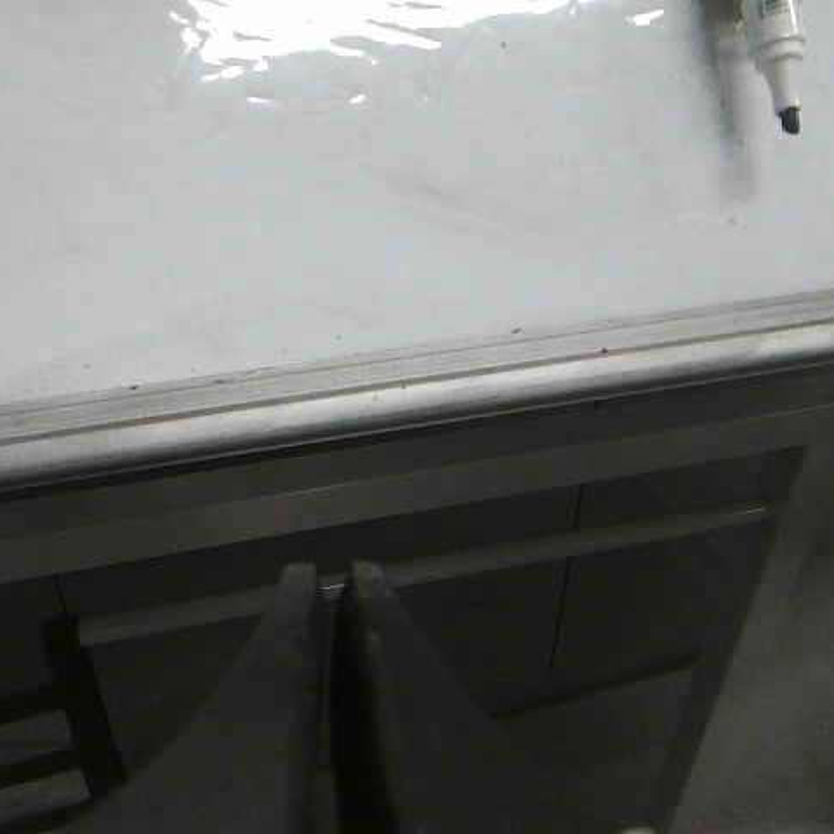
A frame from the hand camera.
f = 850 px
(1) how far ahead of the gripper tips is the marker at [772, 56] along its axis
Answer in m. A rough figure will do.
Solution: approx. 0.18 metres
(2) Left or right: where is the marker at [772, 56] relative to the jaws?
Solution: right
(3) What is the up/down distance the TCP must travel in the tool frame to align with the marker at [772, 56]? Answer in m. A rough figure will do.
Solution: 0.07 metres up
